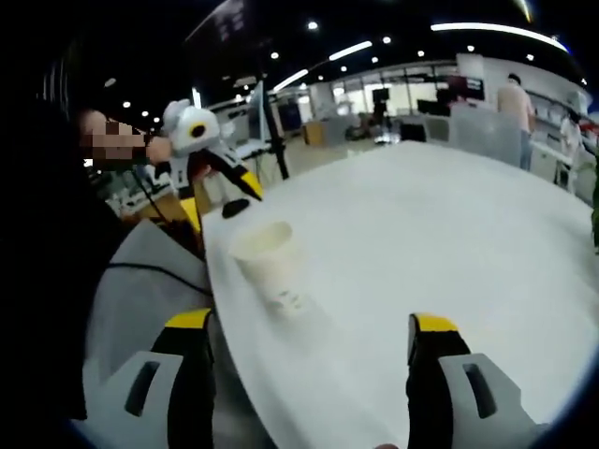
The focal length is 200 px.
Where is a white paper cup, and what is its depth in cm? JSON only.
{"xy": [269, 275], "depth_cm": 19.1}
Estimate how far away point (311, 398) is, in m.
0.15
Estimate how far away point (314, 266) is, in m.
0.32
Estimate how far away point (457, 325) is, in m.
0.17
